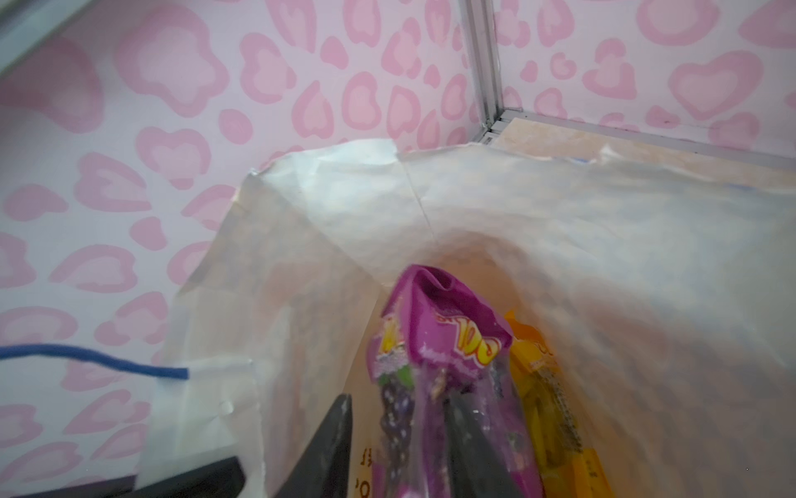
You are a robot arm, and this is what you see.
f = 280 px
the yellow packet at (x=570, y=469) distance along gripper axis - 0.031 meters
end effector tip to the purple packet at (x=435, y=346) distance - 0.032 meters
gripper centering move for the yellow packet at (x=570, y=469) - 0.107 meters to the right, 0.097 meters down
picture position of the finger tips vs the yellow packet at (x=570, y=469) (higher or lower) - higher
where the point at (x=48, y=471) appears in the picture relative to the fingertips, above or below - below
